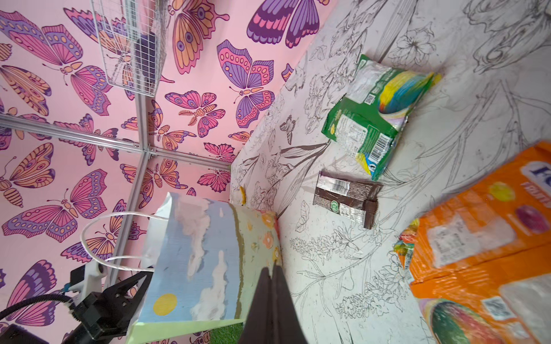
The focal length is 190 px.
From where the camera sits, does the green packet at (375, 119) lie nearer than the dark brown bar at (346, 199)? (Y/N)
Y

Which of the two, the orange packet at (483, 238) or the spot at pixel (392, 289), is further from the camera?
spot at pixel (392, 289)

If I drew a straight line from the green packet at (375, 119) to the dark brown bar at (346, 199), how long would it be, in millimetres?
115

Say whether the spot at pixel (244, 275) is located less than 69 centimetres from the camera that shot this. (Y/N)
Y

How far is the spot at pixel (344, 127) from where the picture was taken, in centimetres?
30.8

